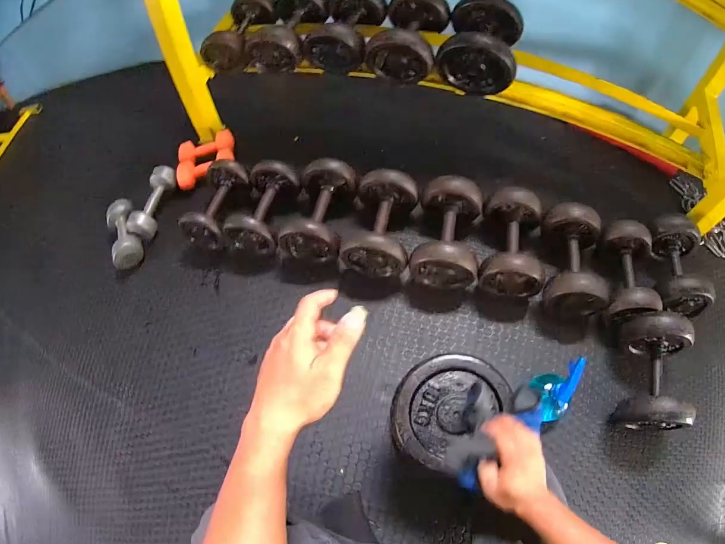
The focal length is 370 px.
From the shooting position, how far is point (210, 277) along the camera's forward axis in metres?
0.882

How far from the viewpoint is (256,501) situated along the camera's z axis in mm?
238

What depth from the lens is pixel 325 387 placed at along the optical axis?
0.931ft

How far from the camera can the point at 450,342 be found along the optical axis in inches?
29.56

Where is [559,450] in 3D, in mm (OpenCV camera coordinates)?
(401, 377, 620)

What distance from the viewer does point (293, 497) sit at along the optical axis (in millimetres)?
618

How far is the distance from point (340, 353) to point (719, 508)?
110.9cm

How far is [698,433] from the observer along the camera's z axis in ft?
1.874

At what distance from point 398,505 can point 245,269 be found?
2.124 feet

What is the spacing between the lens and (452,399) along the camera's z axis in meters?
0.483

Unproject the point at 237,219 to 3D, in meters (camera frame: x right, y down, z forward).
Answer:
(-0.290, -0.121, 0.805)

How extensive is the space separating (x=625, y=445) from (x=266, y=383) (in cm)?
78.3

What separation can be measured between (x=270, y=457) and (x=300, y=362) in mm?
82

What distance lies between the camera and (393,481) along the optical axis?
634 millimetres

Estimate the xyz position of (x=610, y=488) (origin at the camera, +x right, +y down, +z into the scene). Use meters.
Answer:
(0.520, 0.472, 0.557)

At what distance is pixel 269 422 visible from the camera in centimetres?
26.9

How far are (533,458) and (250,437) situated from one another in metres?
0.338
